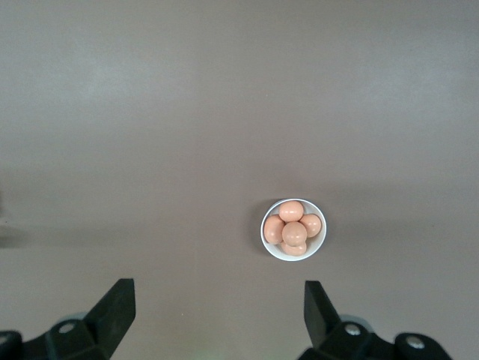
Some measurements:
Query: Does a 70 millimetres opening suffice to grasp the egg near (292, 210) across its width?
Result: yep
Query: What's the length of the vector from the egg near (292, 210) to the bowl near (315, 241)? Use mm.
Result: 80 millimetres
